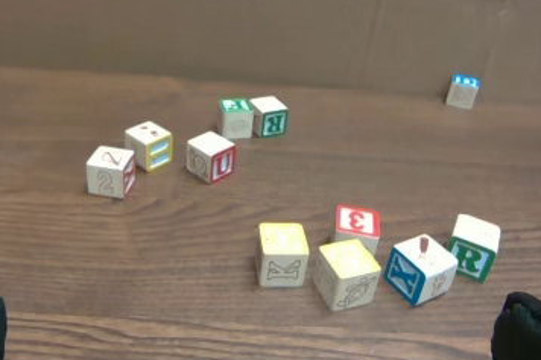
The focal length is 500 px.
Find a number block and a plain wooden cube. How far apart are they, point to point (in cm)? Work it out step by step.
Number block: pixel (420, 274), depth ≈ 31.1 cm
Plain wooden cube: pixel (345, 271), depth ≈ 30.5 cm
Difference across the image ≈ 4.9 cm
Depth difference = 31.1 − 30.5 = 0.6 cm
Distance = √(difference across the image² + depth difference²) = √(4.9² + 0.6²) = 4.9 cm
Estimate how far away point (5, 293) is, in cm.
30.8
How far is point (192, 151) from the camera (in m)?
0.426
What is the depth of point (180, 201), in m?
0.402
